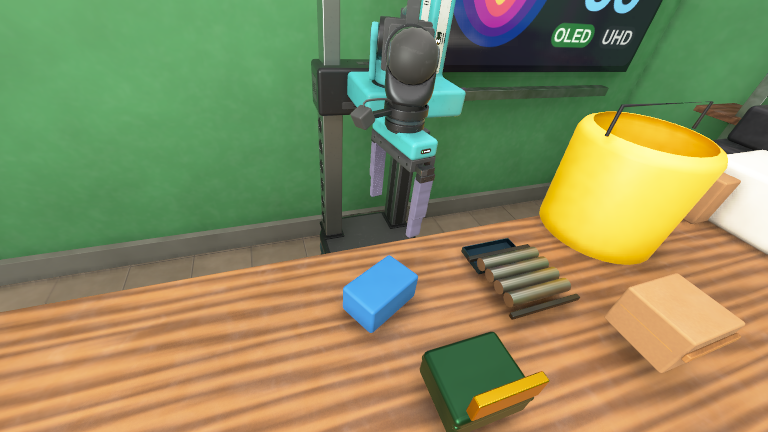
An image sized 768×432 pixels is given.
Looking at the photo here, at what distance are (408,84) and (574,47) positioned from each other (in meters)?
1.847

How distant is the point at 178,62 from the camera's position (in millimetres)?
1336

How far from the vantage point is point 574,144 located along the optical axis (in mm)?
972

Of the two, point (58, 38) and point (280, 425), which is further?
point (58, 38)

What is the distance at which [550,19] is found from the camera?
1664 mm

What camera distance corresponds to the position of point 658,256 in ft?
3.378

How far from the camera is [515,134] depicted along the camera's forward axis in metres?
2.204

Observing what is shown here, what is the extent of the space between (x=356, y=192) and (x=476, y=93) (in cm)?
89.6

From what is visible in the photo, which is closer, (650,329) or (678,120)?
(650,329)

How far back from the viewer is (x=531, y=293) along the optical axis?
78.2 cm

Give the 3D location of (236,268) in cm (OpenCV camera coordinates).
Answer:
(-80.7, 28.7, 176.8)

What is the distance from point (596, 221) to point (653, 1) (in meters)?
1.738

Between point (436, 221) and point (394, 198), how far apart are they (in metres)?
0.712

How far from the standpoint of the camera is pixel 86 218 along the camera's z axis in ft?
5.211

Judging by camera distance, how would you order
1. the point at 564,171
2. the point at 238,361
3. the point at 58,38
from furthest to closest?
1. the point at 58,38
2. the point at 564,171
3. the point at 238,361

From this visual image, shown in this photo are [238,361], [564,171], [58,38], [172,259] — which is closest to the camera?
[238,361]

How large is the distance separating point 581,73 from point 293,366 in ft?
7.780

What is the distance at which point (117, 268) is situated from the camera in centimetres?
169.9

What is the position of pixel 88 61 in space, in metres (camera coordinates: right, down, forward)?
(-1.133, -0.592, 1.240)

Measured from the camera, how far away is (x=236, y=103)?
1.503 meters

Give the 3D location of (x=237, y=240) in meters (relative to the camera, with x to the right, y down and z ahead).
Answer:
(-0.841, 0.141, 1.856)

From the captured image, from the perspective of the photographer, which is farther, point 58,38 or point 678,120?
point 678,120

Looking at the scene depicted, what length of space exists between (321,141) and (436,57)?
96.8 centimetres
